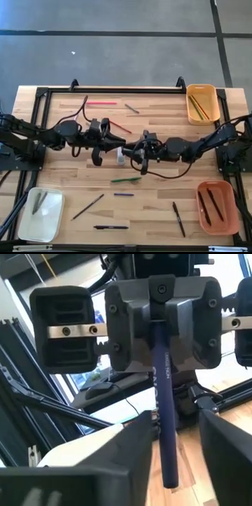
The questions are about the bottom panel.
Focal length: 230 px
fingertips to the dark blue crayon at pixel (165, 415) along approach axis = 8mm
